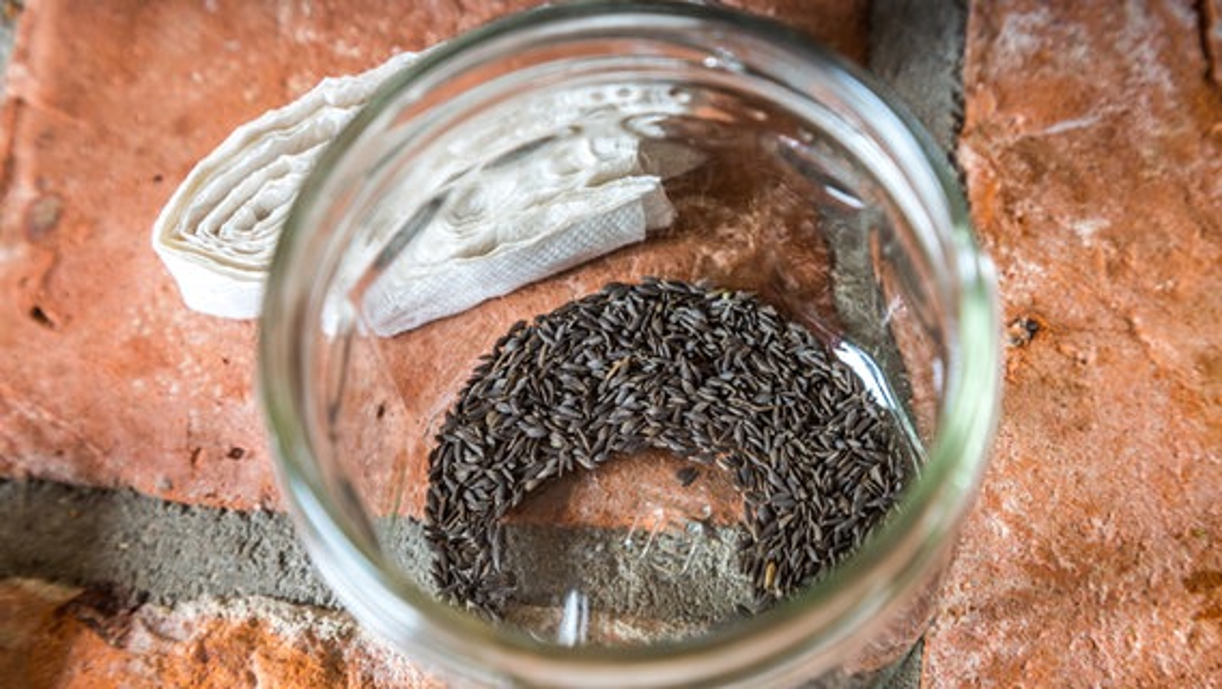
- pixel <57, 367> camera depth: 35.7 centimetres
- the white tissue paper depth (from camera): 33.9 centimetres
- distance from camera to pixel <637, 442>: 33.5 centimetres
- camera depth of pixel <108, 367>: 35.6 centimetres
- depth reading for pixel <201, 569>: 34.7 centimetres
